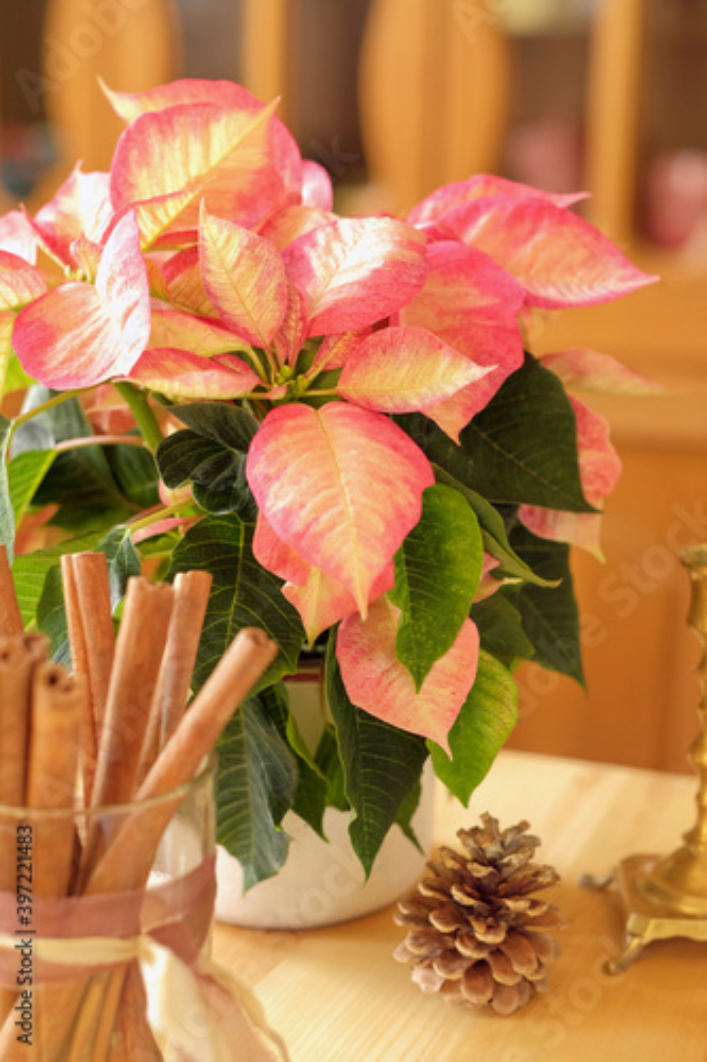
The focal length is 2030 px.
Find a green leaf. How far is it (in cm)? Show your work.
Position in the image: (372, 767)
Edge pixels: (332, 638), (370, 871)
Span in the image = √((370 − 332)² + (871 − 638)²) = 236 px
Physical span ≈ 8.8 cm
Depth = focal length × physical span / span in the image = 2030 × 8.8 / 236 = 75.7 cm
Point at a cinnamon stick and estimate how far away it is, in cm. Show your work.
Position in the image: (128, 699)
Edge pixels: (83, 880), (153, 583)
Span in the image = √((153 − 83)² + (880 − 583)²) = 305 px
Physical span ≈ 9.7 cm
Depth = focal length × physical span / span in the image = 2030 × 9.7 / 305 = 64.6 cm
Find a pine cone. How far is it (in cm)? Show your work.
Position in the image: (480, 920)
Edge pixels: (466, 1003), (497, 823)
Span in the image = √((497 − 466)² + (1003 − 823)²) = 183 px
Physical span ≈ 7.1 cm
Depth = focal length × physical span / span in the image = 2030 × 7.1 / 183 = 78.8 cm
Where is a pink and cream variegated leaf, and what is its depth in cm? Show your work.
Position in the image: (546, 251)
Edge pixels: (451, 211), (644, 285)
Span in the image = √((644 − 451)² + (285 − 211)²) = 207 px
Physical span ≈ 7.9 cm
Depth = focal length × physical span / span in the image = 2030 × 7.9 / 207 = 77.5 cm
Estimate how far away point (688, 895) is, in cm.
83.2
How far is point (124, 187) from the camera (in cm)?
73.3
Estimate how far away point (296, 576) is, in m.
0.698
